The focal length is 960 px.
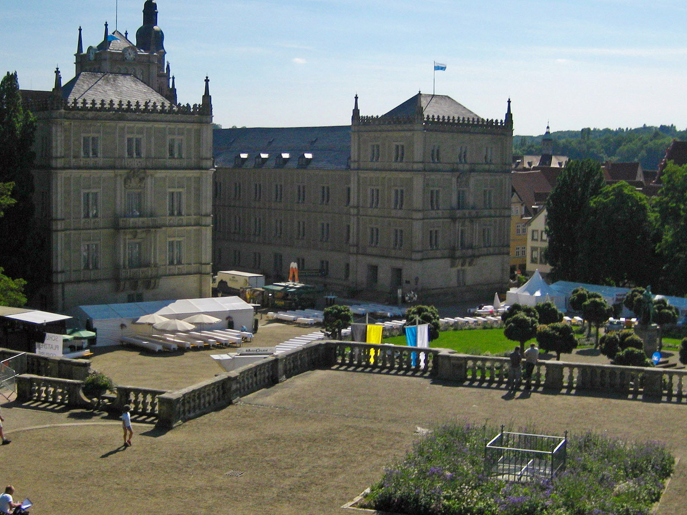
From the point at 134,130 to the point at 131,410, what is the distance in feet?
116

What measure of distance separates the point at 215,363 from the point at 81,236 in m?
13.7

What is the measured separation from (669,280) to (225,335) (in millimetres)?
34376

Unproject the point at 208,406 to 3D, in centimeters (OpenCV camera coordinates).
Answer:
(-363, 402, 2611)

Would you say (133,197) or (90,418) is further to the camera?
(133,197)

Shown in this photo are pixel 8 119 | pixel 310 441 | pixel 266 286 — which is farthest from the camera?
pixel 266 286

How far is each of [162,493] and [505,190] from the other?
6262 cm

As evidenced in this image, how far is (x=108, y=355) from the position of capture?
51.6 meters

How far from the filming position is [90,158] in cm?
5762

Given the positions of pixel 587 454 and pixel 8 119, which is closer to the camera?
pixel 587 454

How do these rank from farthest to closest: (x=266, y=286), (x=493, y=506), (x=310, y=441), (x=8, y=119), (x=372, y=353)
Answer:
(x=266, y=286) → (x=8, y=119) → (x=372, y=353) → (x=310, y=441) → (x=493, y=506)

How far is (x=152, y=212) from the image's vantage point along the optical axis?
60.3m

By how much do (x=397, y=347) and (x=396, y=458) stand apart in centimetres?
855

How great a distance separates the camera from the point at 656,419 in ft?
78.6

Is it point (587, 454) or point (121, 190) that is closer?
point (587, 454)

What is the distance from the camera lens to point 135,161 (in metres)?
59.3

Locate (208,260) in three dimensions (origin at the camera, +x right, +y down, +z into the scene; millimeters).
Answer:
(-8816, 217, 63136)

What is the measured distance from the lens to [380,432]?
77.6 feet

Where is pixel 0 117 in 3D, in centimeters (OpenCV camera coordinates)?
(-1979, -806, 5564)

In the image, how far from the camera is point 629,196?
72782mm

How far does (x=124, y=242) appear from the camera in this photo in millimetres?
59465

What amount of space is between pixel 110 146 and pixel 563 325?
99.0 feet

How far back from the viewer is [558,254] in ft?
259
